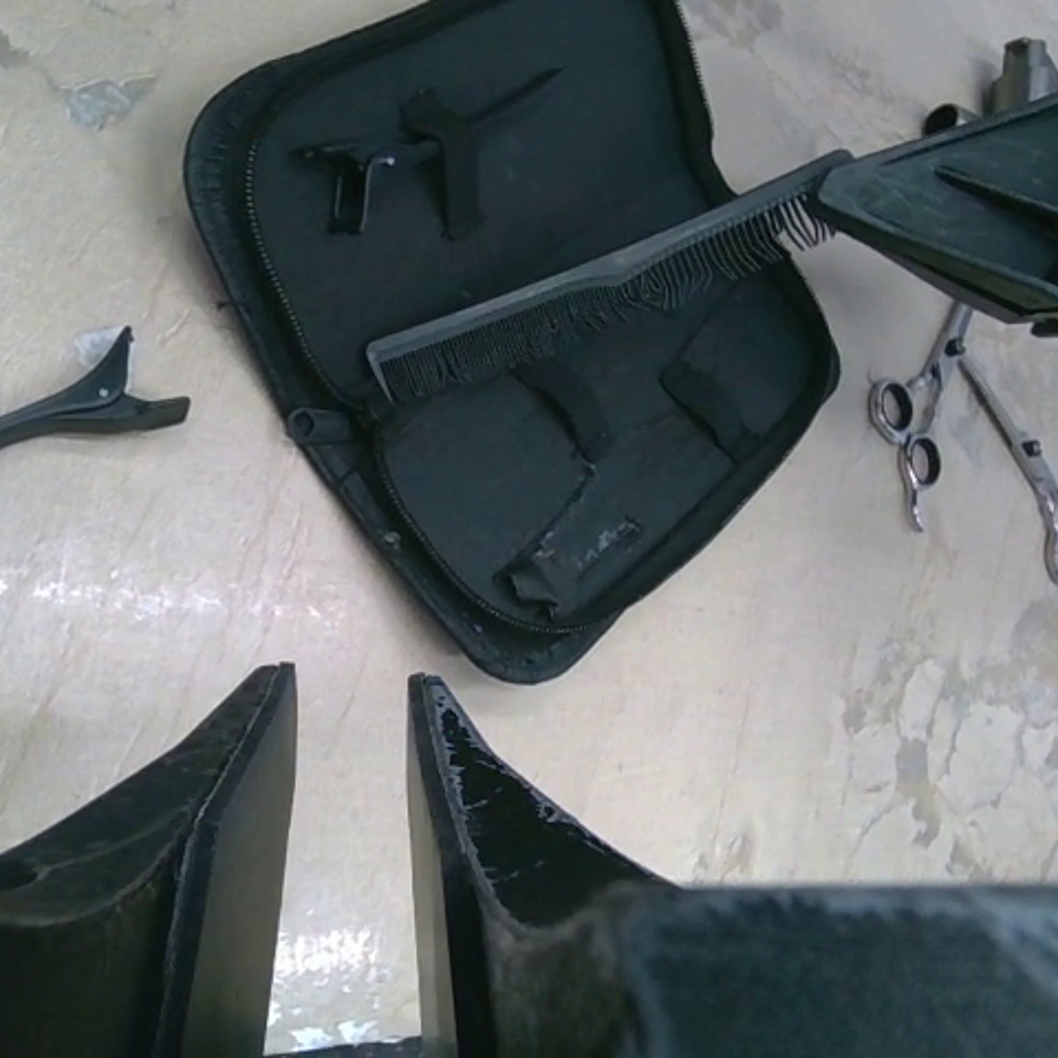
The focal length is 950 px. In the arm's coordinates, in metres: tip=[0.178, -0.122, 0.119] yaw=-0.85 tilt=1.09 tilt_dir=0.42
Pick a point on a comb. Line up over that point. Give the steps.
Comb: pixel (726, 243)
Spot straight below the gripper: (147, 693)
Offset right in the picture ≈ 0.163 m
Offset up in the picture ≈ 0.143 m
Picture right, in the arm's axes = (cos(yaw), sin(yaw)) = (cos(-0.85), sin(-0.85)) = (0.660, -0.751)
Picture up, in the arm's axes = (-sin(yaw), cos(yaw)) = (0.751, 0.660)
Move = offset right × picture right + offset up × picture up = 0.163 × (0.660, -0.751) + 0.143 × (0.751, 0.660) = (0.215, -0.028) m
Goal = tip + move = (0.178, -0.122) + (0.215, -0.028) = (0.393, -0.150) m
Distance to move = √(0.215² + (-0.028)²) = 0.217 m
Already lined up (within 0.02 m)? 0.217 ≥ 0.02, so no
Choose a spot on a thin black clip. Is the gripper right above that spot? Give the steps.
Thin black clip: pixel (91, 408)
Spot straight below the gripper: (147, 693)
Offset right in the picture ≈ -0.022 m
Offset up in the picture ≈ 0.069 m
Picture right, in the arm's axes = (cos(yaw), sin(yaw)) = (cos(-0.85), sin(-0.85)) = (0.660, -0.751)
Picture up, in the arm's axes = (-sin(yaw), cos(yaw)) = (0.751, 0.660)
Move = offset right × picture right + offset up × picture up = -0.022 × (0.660, -0.751) + 0.069 × (0.751, 0.660) = (0.037, 0.062) m
Goal = tip + move = (0.178, -0.122) + (0.037, 0.062) = (0.215, -0.060) m
Distance to move = √(0.037² + 0.062²) = 0.072 m
Lined up (within 0.02 m)? 0.072 ≥ 0.02, so no
